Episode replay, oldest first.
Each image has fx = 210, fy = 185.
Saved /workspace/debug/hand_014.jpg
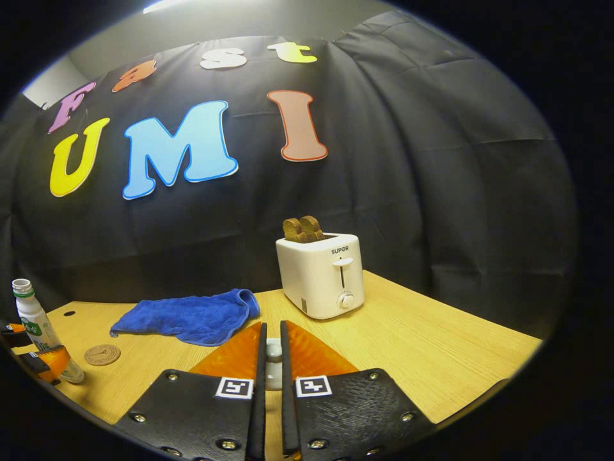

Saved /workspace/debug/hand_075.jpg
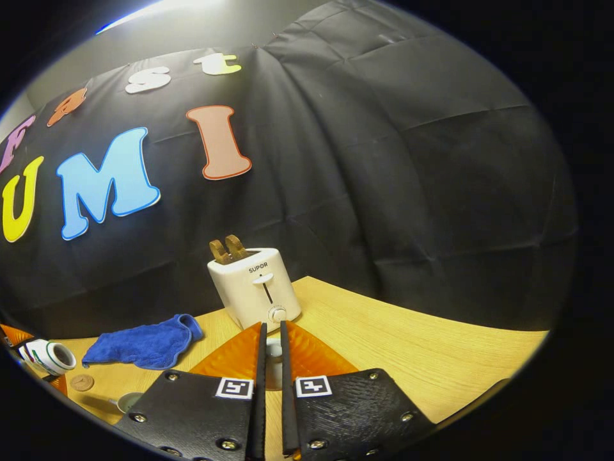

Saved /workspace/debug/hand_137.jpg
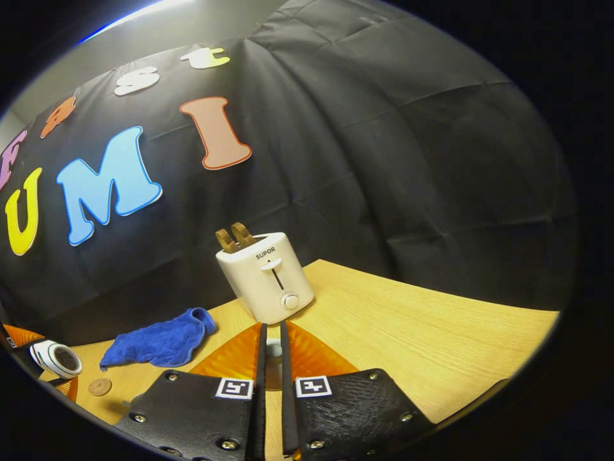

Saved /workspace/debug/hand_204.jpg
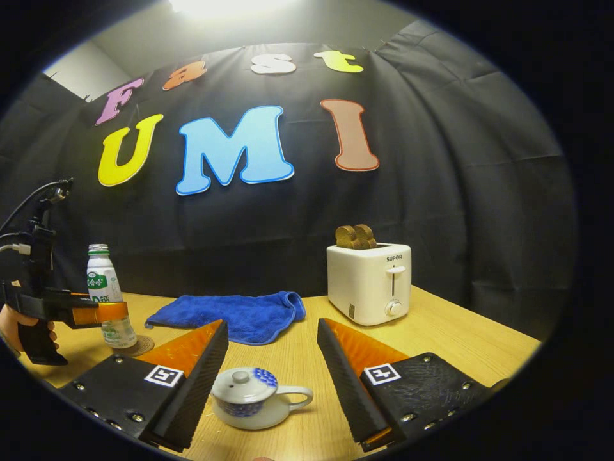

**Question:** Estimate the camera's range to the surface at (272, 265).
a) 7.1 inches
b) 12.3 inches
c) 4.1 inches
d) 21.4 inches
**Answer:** d

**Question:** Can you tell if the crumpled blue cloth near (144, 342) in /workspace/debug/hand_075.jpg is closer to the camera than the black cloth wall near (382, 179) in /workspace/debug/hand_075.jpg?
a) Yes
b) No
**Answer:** a

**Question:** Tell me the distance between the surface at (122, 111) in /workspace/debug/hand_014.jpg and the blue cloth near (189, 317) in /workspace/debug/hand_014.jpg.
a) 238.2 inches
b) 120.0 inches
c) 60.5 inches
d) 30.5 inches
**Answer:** d

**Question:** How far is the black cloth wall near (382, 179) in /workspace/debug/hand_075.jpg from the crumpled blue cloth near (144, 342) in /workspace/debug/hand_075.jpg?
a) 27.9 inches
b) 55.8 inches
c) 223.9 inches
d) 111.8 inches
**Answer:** a

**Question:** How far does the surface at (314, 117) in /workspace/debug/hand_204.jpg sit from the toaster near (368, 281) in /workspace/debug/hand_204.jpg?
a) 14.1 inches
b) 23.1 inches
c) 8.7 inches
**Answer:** b

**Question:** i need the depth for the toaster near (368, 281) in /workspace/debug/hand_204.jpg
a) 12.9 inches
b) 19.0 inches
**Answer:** a

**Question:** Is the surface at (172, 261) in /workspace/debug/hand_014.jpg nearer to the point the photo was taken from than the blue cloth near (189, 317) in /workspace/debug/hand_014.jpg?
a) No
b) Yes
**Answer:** a

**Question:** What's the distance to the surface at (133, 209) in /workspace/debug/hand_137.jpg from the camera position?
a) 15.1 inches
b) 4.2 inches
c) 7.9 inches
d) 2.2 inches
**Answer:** a

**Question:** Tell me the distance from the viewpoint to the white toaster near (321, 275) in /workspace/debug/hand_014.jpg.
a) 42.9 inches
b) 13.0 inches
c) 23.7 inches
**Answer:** b

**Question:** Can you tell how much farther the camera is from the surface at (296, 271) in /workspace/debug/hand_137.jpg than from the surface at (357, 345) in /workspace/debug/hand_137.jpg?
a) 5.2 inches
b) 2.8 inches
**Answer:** a

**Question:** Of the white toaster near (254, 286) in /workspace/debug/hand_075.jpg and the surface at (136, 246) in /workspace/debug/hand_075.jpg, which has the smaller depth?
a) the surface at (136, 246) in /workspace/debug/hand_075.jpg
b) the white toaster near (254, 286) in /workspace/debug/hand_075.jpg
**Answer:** b

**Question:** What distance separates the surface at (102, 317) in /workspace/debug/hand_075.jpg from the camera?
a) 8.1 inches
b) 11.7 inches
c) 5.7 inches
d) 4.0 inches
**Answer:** b

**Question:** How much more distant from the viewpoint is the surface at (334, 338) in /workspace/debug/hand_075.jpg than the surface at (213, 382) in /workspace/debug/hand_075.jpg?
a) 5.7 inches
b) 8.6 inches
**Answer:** b

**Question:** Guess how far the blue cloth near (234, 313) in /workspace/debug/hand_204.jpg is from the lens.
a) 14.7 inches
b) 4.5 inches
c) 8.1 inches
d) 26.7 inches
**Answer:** a

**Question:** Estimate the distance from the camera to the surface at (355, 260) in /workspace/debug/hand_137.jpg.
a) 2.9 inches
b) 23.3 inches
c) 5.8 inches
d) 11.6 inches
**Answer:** b

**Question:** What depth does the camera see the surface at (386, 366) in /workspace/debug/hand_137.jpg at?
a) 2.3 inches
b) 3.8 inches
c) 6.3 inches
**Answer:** c

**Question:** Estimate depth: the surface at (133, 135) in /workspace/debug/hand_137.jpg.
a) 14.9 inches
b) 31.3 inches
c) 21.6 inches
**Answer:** a

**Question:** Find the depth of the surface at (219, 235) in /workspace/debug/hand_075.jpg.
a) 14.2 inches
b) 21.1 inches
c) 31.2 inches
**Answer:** b

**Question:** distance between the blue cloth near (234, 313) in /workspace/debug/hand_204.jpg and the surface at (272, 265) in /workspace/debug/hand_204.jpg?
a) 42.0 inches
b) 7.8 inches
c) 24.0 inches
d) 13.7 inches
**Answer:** b

